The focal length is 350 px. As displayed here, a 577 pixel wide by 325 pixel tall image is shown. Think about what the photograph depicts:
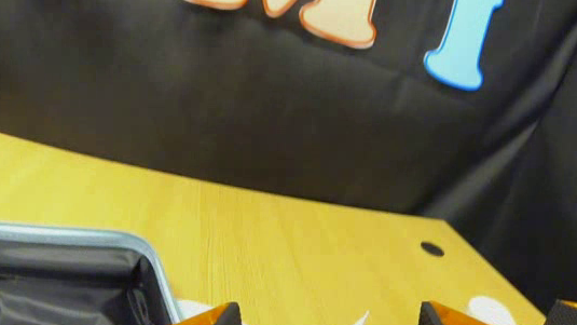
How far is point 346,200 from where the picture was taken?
2.249ft

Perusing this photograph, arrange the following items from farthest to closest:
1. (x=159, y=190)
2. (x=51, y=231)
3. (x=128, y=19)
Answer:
(x=159, y=190) > (x=128, y=19) > (x=51, y=231)

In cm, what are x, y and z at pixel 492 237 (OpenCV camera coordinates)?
(49.4, 20.9, 72.1)

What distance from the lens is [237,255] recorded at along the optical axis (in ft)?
1.47

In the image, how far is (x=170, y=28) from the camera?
1.557 ft

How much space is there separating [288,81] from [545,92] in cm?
63.3

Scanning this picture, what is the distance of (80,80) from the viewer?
47.9 centimetres

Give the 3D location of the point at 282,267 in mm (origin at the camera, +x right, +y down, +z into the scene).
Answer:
(-12, 161, 450)

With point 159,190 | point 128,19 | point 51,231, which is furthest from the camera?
point 159,190

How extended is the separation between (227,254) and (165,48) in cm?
35.8

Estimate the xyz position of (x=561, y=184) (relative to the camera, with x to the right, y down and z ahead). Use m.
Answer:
(0.612, 0.054, 0.601)

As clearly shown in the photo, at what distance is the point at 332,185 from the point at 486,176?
376 millimetres

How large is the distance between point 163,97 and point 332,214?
383mm

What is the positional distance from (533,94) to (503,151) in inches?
7.24

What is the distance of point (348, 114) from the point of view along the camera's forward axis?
606 millimetres

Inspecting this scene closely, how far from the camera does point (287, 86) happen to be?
0.56 meters

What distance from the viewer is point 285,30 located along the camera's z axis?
0.52 meters

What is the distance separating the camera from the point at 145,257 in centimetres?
29.8

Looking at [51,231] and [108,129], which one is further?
[108,129]

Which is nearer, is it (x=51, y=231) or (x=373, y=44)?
(x=51, y=231)

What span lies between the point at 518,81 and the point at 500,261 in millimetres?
493

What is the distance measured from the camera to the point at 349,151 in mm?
641

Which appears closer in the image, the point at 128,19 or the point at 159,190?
the point at 128,19
